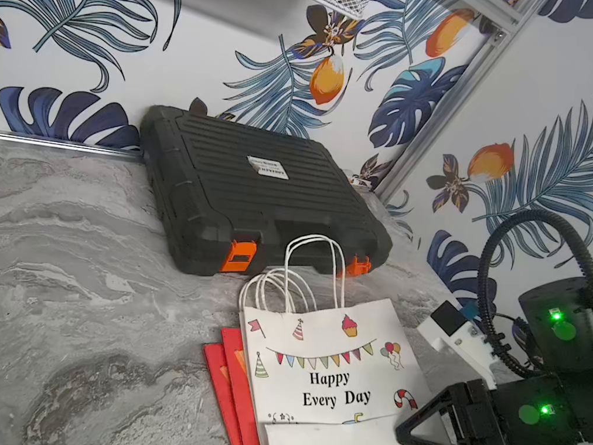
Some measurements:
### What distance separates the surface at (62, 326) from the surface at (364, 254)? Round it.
I'd say 44 centimetres.

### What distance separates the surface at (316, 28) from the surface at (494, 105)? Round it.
I'd say 43 centimetres.

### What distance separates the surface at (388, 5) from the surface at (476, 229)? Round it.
I'd say 45 centimetres.

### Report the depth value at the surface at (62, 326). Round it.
Around 35 centimetres.

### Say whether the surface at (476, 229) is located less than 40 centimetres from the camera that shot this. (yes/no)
no

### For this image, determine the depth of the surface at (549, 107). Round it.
It's 79 centimetres away.

